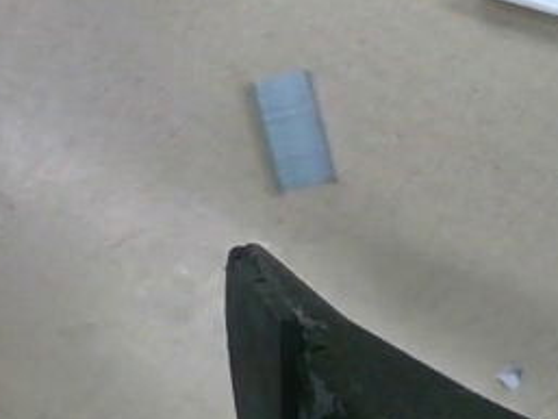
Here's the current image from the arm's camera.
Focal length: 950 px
Input: I want to know how far point (150, 92) is from the camera.
Output: Close to 218 mm.
Input: Can you tell how far point (116, 27) is from the camera?
Output: Somewhere near 215 mm.
Input: Which sits in front relative to the camera, point (394, 396) or point (543, 246)?
Output: Point (394, 396), by the look of it.
